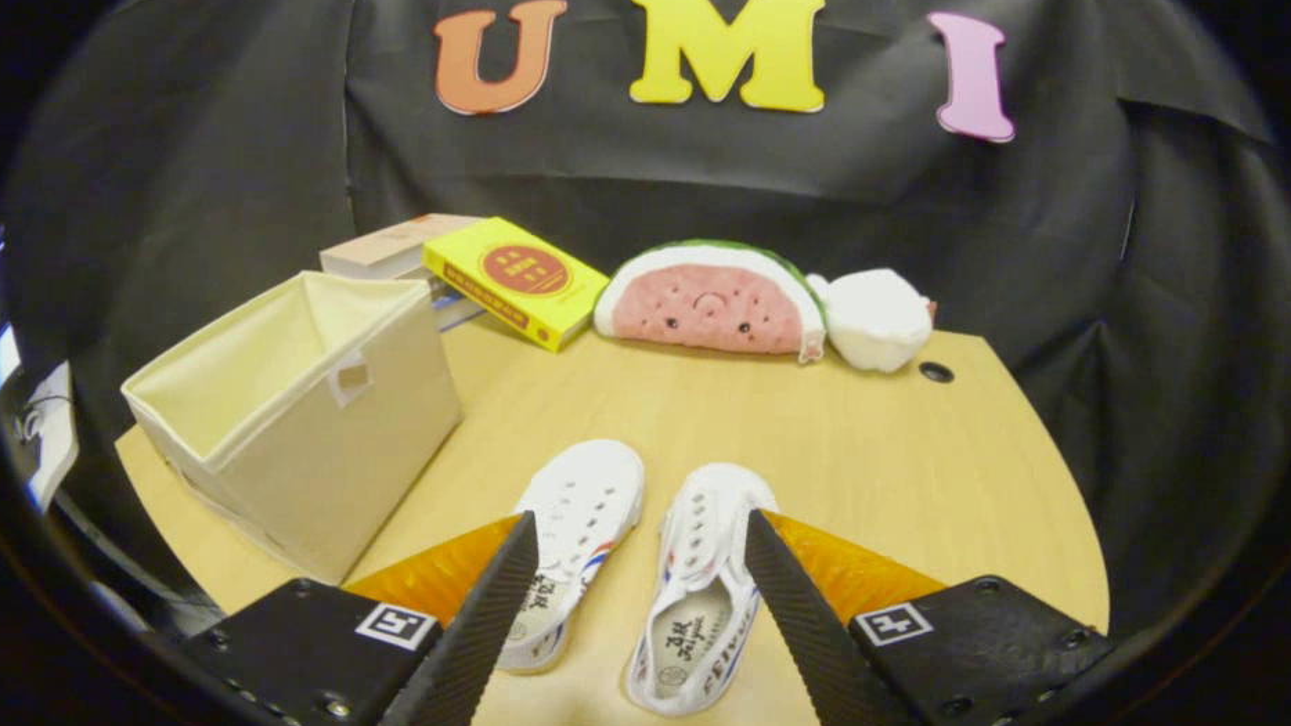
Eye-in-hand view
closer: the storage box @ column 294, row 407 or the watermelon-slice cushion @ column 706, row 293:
the storage box
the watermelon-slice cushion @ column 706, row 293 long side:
26 centimeters
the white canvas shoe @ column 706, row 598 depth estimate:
19 centimeters
